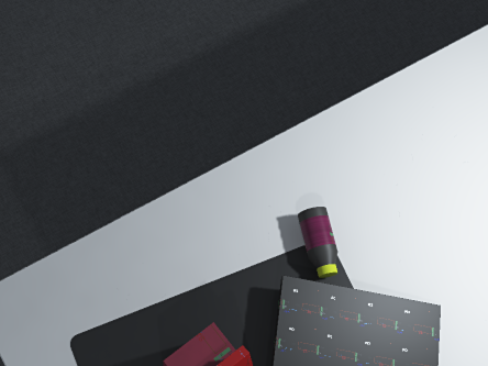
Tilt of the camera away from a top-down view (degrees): 22 deg
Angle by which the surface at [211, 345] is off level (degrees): 0 deg
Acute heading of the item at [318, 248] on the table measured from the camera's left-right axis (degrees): 78 deg
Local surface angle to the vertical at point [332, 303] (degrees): 81 deg
